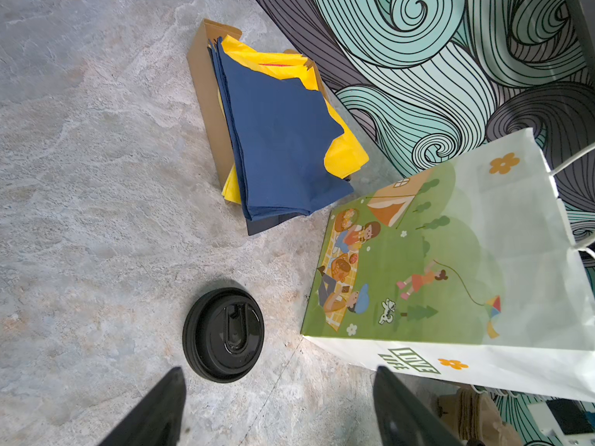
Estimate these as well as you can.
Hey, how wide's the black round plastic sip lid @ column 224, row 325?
3.3 inches
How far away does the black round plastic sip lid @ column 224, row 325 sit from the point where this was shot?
10.4 inches
